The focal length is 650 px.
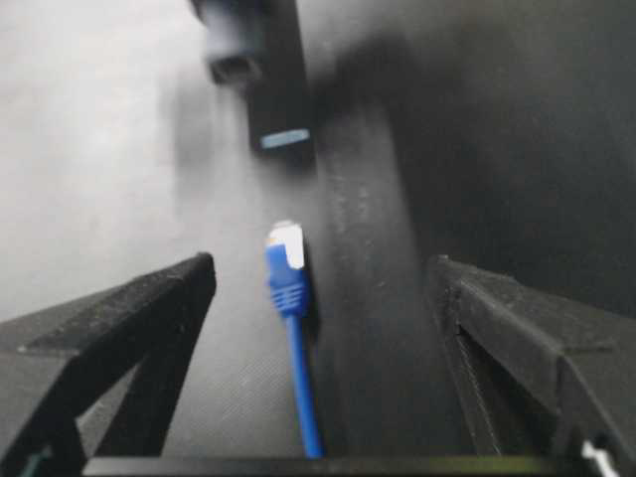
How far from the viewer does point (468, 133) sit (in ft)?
0.816

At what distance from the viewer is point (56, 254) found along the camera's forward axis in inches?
9.86

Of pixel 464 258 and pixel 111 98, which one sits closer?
pixel 464 258

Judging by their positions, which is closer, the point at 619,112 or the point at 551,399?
the point at 551,399

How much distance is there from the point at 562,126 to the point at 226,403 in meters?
0.159

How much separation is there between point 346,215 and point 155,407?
132 mm

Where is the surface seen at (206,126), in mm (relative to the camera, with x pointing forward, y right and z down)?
(275, -46, -52)

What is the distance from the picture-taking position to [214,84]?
11.32 inches

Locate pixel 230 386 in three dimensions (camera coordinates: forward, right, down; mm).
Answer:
(210, -27, 45)

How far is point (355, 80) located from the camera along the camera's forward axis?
274 millimetres

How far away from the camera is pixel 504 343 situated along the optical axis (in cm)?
10.1

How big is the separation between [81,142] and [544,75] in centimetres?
19.6

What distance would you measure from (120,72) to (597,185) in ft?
0.701

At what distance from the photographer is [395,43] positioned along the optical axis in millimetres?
281

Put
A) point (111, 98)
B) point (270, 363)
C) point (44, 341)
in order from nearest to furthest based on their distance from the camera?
point (44, 341) → point (270, 363) → point (111, 98)

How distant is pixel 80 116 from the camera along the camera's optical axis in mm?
291

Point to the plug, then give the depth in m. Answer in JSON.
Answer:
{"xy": [286, 248], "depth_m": 0.219}

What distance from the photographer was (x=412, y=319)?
212mm
